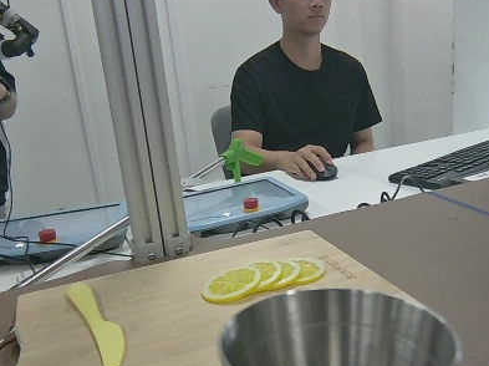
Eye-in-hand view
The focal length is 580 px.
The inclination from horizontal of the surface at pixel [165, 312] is 0 deg.
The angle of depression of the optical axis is 15 deg.
